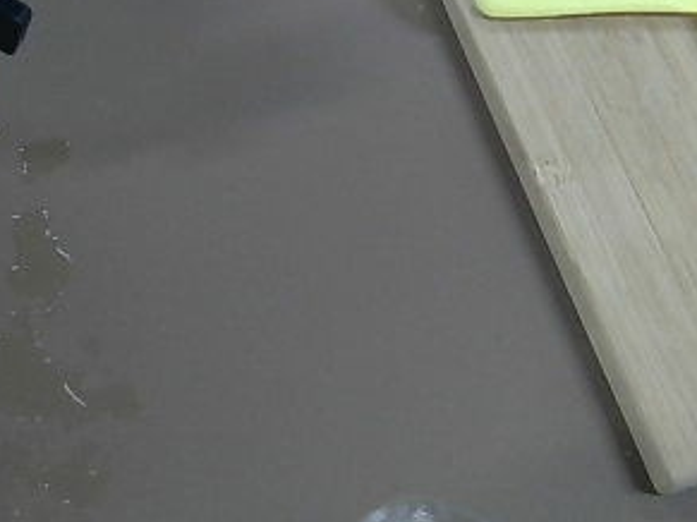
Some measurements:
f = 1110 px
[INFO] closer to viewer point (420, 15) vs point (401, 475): point (401, 475)
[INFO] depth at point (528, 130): 51 cm
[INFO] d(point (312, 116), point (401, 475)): 18 cm
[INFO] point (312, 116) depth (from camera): 52 cm
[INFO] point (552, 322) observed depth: 48 cm
